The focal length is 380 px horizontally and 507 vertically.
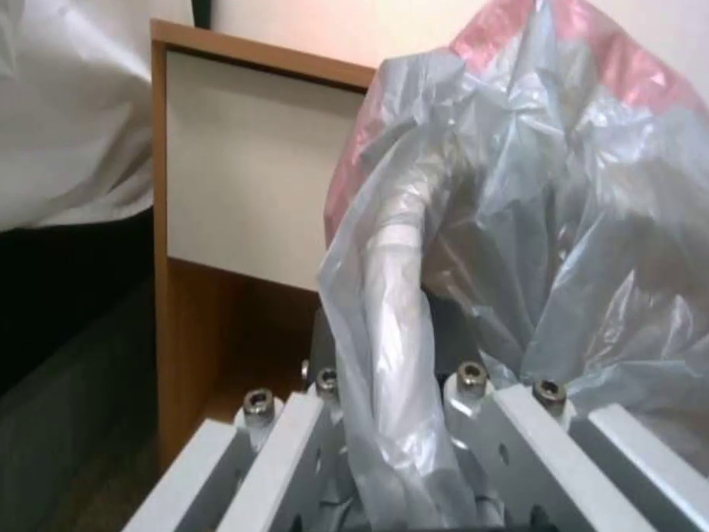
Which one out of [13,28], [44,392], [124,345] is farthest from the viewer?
[124,345]

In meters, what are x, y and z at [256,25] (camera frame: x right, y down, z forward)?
(-0.160, -0.297, 0.614)

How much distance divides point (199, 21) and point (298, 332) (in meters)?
0.43

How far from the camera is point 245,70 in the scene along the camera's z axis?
327 millimetres

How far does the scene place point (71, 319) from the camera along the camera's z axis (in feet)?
1.33

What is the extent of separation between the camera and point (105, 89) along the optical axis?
0.35m

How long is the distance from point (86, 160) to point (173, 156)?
7.8 cm

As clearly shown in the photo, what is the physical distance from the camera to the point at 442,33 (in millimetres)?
599

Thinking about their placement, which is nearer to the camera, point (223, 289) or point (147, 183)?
point (147, 183)

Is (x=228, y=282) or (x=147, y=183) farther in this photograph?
(x=228, y=282)

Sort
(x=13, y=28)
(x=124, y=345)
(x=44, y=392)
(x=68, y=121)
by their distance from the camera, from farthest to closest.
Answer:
(x=124, y=345) → (x=44, y=392) → (x=68, y=121) → (x=13, y=28)

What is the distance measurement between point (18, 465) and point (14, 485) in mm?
15

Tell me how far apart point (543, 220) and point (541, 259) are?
0.038ft

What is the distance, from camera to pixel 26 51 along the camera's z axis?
0.28m

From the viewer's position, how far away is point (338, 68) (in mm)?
307

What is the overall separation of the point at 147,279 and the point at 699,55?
0.89m

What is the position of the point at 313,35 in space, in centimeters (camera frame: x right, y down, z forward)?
(-6.8, -28.3, 61.2)

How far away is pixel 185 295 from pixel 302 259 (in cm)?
16.1

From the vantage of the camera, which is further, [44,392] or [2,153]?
[44,392]

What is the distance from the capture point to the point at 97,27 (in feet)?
1.12

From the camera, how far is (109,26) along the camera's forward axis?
360mm

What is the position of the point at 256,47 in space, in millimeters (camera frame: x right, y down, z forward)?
(-81, -135, 307)

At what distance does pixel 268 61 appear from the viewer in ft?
1.01
